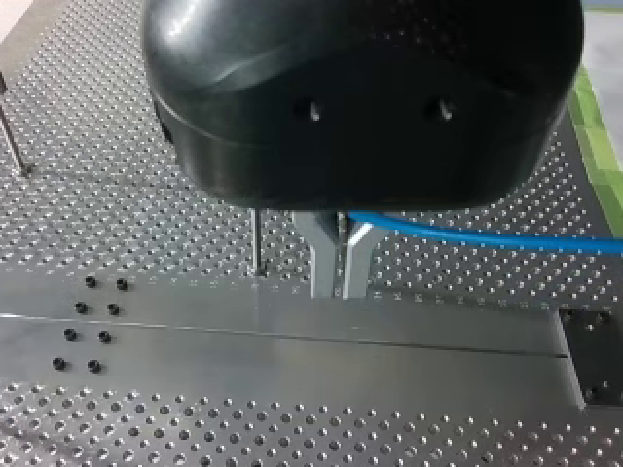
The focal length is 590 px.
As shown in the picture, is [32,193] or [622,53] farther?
[622,53]

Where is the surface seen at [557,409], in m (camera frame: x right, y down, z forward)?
(0.207, 0.148, 0.503)

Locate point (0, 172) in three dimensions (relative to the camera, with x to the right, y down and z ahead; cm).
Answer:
(-35.3, -7.0, 66.7)

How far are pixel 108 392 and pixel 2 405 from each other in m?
0.08

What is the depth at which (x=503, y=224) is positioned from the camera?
0.65m

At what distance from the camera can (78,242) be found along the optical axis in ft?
1.98

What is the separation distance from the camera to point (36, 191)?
64.9 centimetres

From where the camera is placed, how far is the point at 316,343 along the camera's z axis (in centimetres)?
53.5

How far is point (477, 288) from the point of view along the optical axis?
23.18 inches

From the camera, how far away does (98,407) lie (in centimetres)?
48.1

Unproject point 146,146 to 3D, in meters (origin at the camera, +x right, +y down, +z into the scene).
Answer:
(-0.198, -0.104, 0.710)

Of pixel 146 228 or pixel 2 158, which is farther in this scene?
pixel 2 158

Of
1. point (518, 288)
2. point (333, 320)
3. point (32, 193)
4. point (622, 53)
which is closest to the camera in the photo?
point (333, 320)

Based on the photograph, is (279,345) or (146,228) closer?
(279,345)

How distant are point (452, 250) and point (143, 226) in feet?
1.07

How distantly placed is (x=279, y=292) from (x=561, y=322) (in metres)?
0.27

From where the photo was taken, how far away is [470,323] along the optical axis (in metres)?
0.56

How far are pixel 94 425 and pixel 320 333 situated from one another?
0.21 metres

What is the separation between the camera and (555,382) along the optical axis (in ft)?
1.71

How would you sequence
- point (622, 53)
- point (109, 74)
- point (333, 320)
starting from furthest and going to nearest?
point (622, 53) > point (109, 74) > point (333, 320)

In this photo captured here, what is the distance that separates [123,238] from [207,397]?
20.8 centimetres

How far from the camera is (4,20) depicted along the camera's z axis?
63.00 inches

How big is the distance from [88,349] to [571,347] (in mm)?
432
